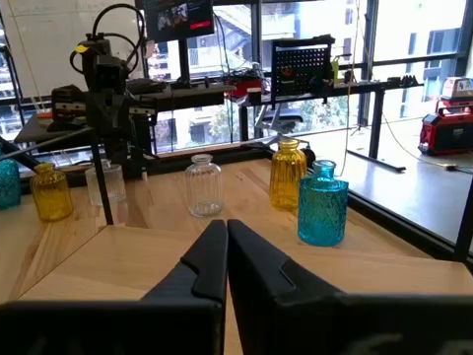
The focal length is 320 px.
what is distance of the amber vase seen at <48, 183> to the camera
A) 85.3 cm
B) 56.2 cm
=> B
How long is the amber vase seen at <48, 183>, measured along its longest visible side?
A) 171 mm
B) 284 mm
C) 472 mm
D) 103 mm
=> D
